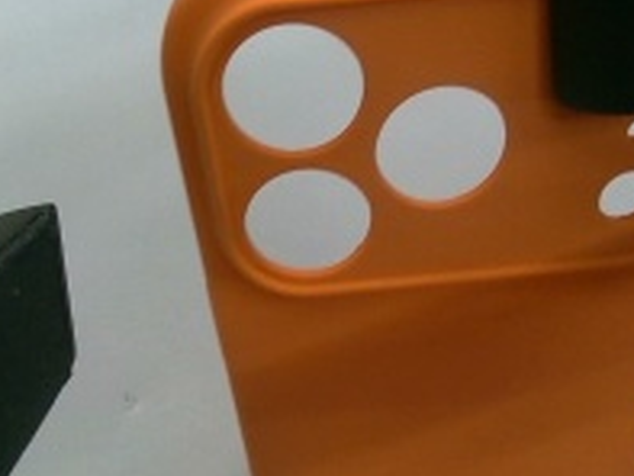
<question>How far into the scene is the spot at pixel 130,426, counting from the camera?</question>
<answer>8.0 inches</answer>
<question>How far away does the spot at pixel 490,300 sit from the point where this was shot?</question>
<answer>3.8 inches</answer>
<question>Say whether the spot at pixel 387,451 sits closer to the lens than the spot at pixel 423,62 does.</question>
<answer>No</answer>
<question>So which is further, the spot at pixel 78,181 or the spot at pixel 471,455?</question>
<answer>The spot at pixel 78,181</answer>
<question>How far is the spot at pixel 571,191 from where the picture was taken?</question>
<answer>3.4 inches</answer>
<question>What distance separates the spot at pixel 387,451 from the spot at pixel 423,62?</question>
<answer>2.6 inches</answer>
